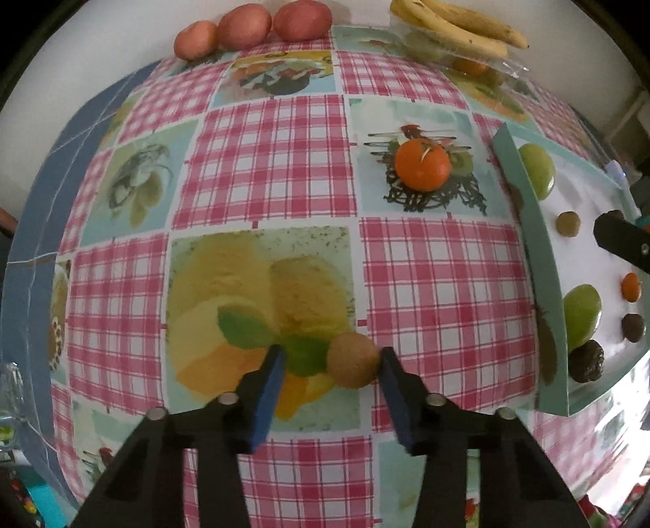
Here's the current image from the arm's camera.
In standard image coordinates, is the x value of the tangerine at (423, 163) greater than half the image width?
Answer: yes
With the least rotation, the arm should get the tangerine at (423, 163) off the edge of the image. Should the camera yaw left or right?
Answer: left
